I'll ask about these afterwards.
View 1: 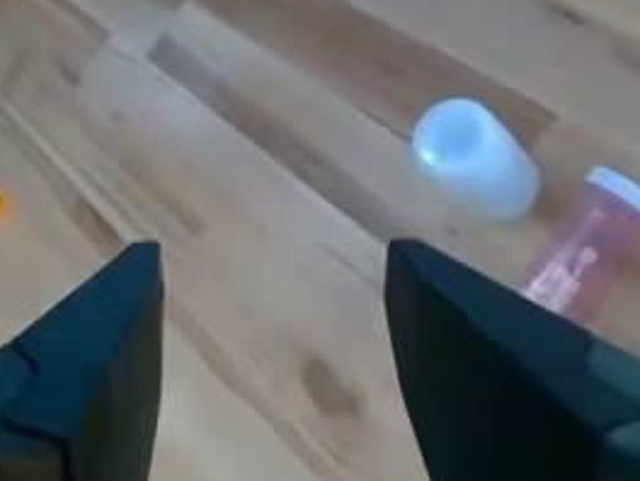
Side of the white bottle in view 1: right.
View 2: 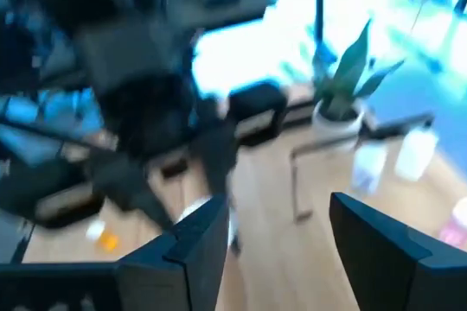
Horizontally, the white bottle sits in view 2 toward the right.
